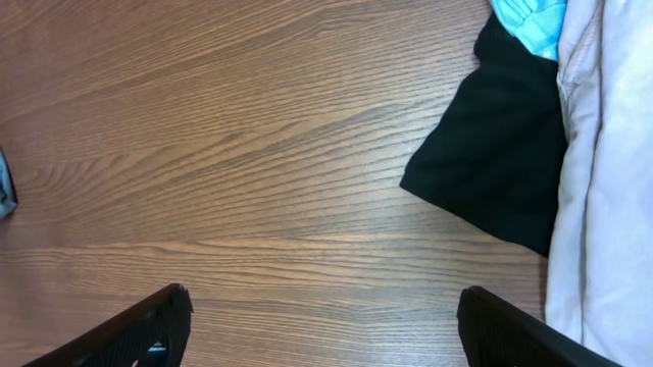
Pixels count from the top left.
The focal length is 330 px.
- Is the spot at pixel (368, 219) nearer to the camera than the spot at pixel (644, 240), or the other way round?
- The spot at pixel (644, 240).
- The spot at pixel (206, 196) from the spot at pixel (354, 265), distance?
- 19 cm.
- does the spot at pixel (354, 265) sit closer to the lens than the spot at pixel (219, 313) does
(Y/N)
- Y.
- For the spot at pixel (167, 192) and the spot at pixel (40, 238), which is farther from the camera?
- The spot at pixel (40, 238).
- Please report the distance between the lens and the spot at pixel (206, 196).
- 39 cm.
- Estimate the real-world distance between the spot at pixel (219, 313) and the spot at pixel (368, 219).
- 22 cm.
